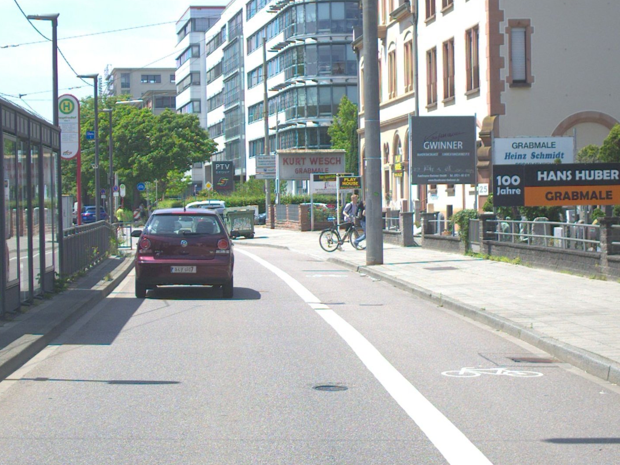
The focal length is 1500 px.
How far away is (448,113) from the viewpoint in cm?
5744

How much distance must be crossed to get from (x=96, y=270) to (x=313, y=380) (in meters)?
15.9

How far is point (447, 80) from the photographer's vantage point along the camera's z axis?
191ft

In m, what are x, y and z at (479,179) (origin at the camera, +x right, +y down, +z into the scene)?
(5.51, -1.69, 49.06)

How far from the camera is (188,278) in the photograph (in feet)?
77.0

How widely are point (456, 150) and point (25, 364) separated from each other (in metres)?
36.2

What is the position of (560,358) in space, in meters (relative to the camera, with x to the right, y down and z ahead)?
(2.58, 1.29, 15.58)

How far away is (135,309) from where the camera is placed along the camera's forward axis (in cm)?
2226

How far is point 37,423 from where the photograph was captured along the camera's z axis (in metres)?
10.8

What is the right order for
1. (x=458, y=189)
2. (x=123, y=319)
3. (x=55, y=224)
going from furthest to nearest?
(x=458, y=189) → (x=55, y=224) → (x=123, y=319)

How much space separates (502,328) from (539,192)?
17.3 metres

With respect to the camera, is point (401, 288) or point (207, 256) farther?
point (401, 288)

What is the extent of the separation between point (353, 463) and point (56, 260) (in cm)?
1336

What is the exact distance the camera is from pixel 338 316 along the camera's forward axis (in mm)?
20939

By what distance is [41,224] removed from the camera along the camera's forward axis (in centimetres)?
2029

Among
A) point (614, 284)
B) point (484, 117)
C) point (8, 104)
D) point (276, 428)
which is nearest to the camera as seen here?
point (276, 428)

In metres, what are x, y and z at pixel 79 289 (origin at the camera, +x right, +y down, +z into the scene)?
(-3.77, 0.92, 24.52)

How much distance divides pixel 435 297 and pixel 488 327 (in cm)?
573

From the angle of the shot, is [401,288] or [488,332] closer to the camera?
[488,332]

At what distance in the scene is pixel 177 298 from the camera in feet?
81.9

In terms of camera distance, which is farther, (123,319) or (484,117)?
(484,117)

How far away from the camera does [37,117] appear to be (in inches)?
779

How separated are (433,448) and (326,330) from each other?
9.18 metres
